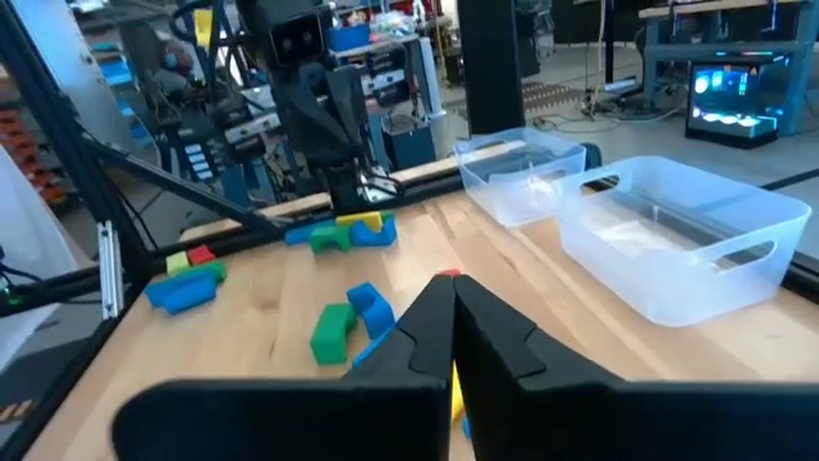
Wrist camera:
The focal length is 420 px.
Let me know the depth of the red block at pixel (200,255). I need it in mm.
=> Looks like 660 millimetres.
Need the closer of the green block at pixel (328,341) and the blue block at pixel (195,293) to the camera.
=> The green block is closer to the camera.
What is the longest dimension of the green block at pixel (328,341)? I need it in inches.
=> 2.5 inches, roughly.
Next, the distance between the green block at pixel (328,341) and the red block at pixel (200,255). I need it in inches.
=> I'd say 14.6 inches.
